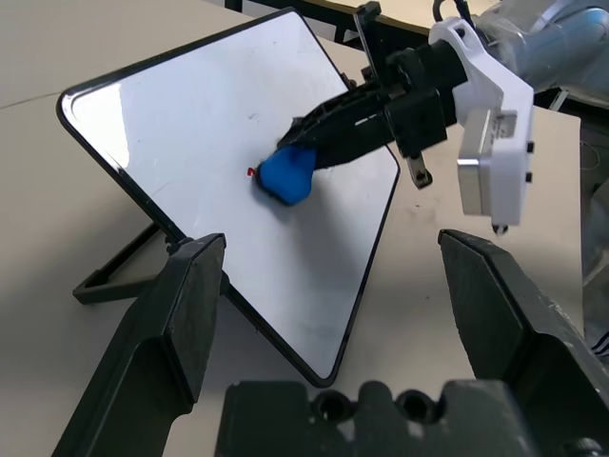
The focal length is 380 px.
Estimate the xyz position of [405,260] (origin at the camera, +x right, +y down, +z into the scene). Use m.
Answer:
(0.051, 0.014, 0.192)

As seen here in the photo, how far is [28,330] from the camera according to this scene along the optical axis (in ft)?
0.484

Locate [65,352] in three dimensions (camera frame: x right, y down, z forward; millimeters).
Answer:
(-93, 46, 144)

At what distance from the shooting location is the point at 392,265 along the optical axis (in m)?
0.190

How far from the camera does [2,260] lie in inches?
6.54

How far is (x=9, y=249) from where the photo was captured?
170 mm

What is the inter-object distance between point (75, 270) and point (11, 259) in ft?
0.093

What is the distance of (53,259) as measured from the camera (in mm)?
171

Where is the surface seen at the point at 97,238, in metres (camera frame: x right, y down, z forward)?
(-0.102, 0.003, 0.182)

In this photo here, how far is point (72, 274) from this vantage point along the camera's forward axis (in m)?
0.167

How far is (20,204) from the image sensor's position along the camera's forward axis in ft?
0.622

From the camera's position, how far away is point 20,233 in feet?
0.581

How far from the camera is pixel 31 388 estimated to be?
13.3 cm

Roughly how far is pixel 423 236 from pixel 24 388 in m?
0.189
